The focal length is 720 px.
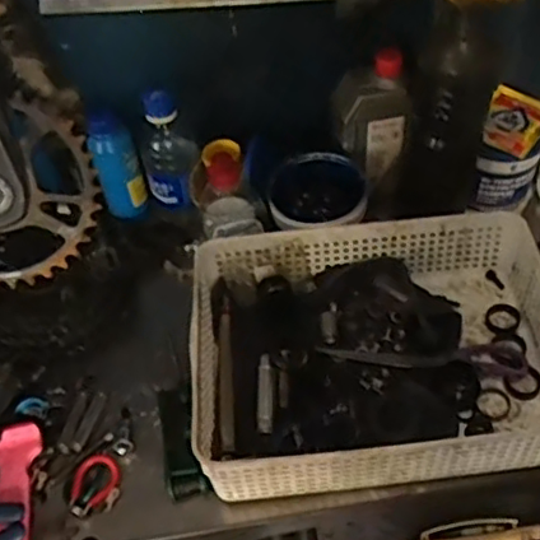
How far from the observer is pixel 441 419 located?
0.637 meters

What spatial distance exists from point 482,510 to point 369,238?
28.5 centimetres

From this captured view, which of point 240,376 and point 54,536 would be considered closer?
point 54,536

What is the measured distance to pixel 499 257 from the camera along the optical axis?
0.760 meters

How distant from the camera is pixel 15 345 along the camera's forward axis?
0.703 meters

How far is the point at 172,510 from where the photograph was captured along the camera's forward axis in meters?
0.622

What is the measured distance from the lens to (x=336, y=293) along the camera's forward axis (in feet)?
2.447

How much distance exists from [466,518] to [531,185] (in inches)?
15.13

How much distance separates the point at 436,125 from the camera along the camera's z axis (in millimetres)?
684

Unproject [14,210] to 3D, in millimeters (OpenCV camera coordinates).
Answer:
(-173, -40, 504)

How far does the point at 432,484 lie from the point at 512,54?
0.466 m

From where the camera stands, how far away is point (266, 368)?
2.256 feet

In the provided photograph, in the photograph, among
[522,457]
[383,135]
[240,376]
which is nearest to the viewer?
[522,457]

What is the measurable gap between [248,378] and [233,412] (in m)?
0.039

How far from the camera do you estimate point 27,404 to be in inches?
27.11

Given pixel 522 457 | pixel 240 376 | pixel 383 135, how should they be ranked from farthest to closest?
1. pixel 383 135
2. pixel 240 376
3. pixel 522 457

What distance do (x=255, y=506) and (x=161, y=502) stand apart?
0.081 m

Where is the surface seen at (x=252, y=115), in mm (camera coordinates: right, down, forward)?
(-19, -173, 810)

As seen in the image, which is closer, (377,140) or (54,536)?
(54,536)

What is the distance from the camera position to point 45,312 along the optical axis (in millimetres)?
728

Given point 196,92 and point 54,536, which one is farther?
point 196,92

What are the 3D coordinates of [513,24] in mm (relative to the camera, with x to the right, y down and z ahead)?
(259, -261, 750)

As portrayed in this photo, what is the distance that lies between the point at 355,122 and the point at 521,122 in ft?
0.625
